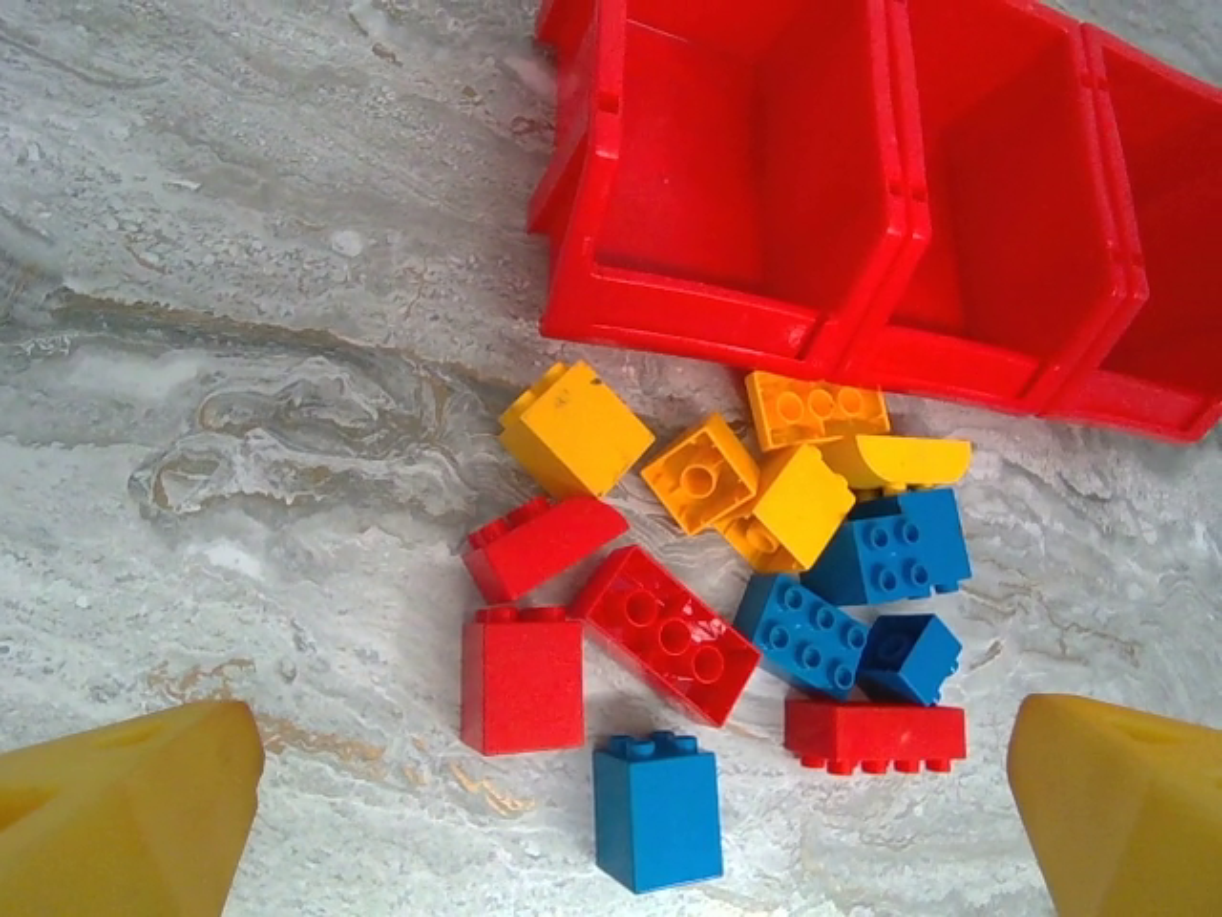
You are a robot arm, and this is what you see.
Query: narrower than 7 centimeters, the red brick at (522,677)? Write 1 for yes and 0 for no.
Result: 1
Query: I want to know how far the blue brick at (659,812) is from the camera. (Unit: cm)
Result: 23.5 centimeters.
